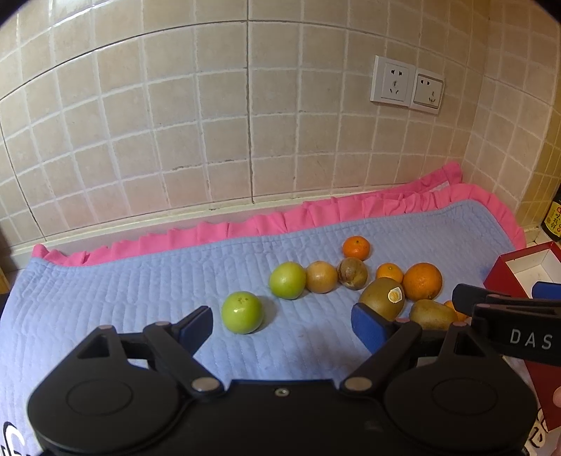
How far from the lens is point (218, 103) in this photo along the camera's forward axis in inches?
13.06

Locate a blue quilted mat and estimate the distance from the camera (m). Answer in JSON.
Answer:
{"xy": [116, 291], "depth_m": 0.305}

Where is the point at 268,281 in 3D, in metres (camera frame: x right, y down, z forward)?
(-0.015, 0.044, 0.326)

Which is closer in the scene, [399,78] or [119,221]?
[399,78]

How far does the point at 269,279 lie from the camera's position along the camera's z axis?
327 millimetres

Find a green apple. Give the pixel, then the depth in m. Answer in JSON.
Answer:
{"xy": [242, 312], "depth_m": 0.273}

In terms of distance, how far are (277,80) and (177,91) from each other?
0.477 feet

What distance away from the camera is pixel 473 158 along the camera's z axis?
0.476 m

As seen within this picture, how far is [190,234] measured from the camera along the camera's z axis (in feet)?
1.315

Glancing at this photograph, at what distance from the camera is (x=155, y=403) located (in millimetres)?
49

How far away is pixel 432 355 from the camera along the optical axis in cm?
8.5

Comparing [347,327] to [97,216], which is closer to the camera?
[347,327]

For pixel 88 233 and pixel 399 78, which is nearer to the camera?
pixel 399 78

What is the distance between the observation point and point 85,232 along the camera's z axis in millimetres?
392

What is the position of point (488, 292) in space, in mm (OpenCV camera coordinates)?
(120, 27, 114)

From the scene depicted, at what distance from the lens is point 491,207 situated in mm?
418

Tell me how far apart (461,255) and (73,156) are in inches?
27.12

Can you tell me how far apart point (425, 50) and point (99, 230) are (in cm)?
68.6
